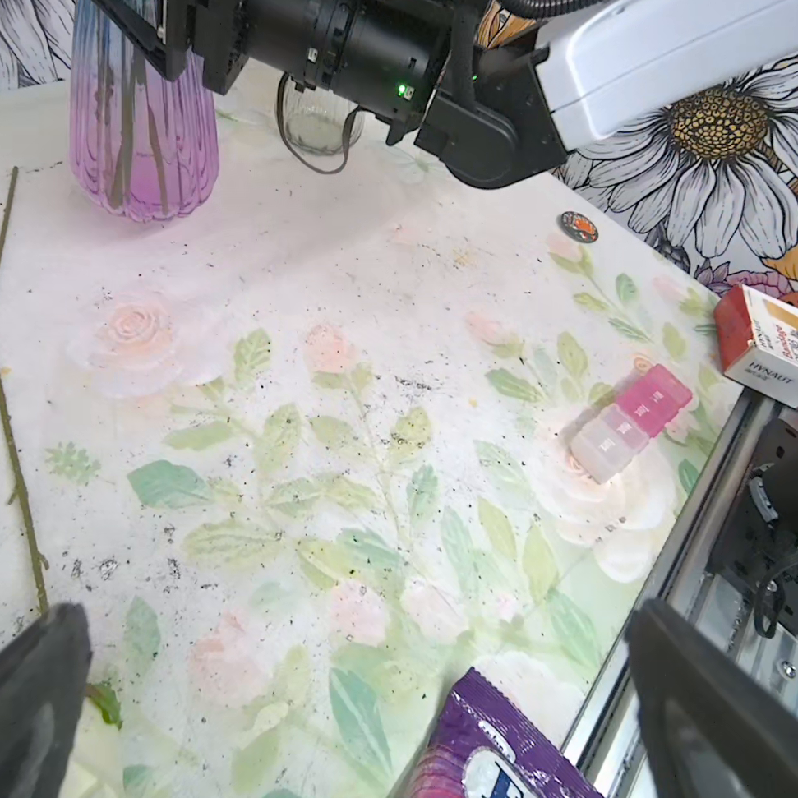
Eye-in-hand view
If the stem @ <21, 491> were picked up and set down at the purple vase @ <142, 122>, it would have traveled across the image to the right.
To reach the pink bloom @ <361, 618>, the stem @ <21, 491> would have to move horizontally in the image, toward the right.
